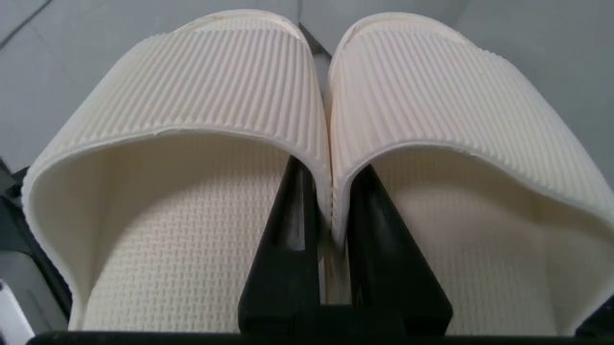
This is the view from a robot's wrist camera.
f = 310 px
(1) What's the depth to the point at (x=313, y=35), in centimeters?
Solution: 48.6
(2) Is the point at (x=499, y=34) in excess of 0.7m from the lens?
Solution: no
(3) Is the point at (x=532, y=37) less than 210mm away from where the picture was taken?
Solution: no
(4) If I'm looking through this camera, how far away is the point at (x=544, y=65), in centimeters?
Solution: 32.4
